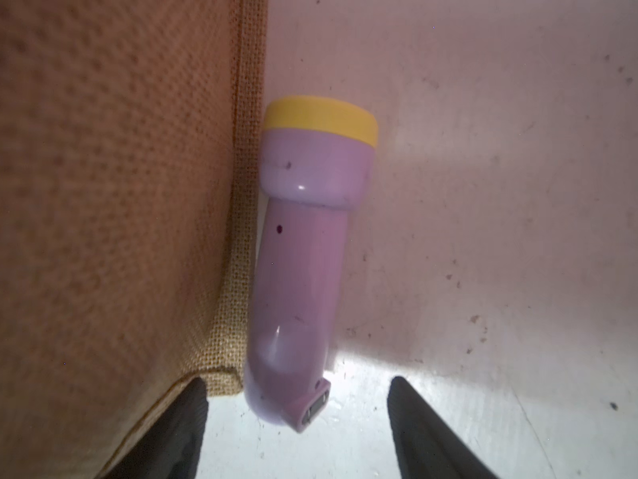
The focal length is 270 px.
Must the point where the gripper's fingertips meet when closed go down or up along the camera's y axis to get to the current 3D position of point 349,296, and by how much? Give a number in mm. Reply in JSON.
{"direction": "up", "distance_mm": 25}

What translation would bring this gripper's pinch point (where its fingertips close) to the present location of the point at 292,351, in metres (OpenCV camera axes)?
(-0.003, -0.011, 0.005)

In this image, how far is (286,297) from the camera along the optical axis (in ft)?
0.324

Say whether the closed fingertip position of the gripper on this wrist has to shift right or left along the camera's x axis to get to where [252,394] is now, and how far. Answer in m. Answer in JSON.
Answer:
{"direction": "left", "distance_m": 0.020}

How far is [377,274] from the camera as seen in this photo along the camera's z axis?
0.426 ft

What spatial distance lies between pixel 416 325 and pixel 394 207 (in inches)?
2.05

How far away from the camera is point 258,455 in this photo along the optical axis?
0.479ft

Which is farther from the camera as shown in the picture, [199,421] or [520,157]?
[520,157]

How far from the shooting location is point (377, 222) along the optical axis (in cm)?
12.8

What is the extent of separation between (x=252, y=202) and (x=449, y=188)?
0.090 meters

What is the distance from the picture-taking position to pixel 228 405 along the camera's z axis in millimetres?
147

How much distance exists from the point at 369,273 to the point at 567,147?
9.1 centimetres

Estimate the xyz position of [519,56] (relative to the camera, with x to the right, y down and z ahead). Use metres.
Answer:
(0.081, -0.070, 0.116)

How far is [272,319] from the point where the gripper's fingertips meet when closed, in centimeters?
2.6

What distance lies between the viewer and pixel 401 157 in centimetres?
12.5

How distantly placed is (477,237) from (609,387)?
0.075 m

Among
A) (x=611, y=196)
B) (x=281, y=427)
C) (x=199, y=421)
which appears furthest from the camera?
(x=281, y=427)

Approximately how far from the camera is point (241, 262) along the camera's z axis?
0.433ft

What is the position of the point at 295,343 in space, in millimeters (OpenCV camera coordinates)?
(-9, 36, 100)

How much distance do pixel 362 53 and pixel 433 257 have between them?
9.3cm

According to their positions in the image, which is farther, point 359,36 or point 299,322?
point 359,36

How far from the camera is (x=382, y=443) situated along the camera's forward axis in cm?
13.5

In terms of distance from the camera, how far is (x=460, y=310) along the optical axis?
0.411ft

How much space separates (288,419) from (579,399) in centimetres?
12.1

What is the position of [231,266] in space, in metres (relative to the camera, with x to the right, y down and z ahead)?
(-0.045, 0.012, 0.132)

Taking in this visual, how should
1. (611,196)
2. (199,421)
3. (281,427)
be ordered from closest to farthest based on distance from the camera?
(199,421)
(611,196)
(281,427)
